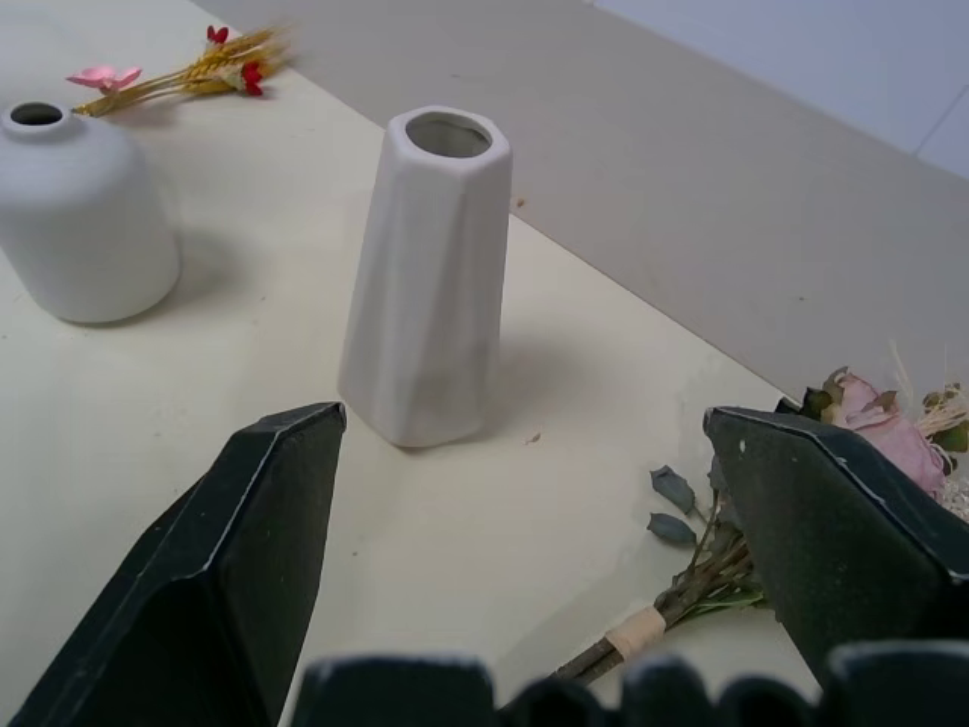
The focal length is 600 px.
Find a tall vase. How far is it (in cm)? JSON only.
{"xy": [427, 279], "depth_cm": 21.9}
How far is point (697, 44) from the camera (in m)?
0.615
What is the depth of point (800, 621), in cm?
7.9
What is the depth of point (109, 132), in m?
0.265
